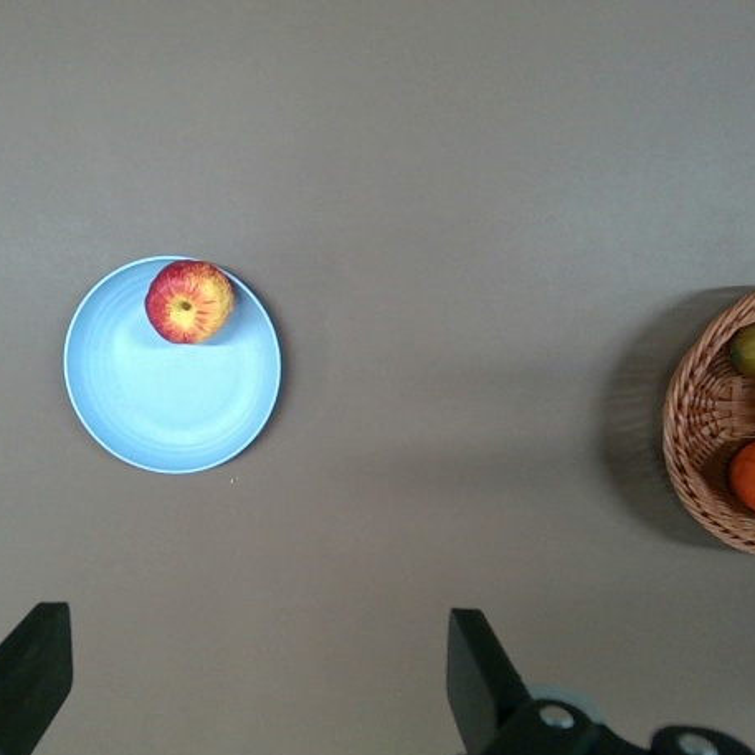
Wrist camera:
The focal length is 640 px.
Operator: Homework: in the wrist camera image, how far above or below the gripper axis is the apple?
Robot: Up 12.0 centimeters.
Operator: What's the approach-axis offset to the apple from the fingertips?
Robot: About 37.2 centimeters.
Operator: What lateral offset do the fingertips have to make up to be aligned with the apple?
Robot: Left 8.1 centimeters.
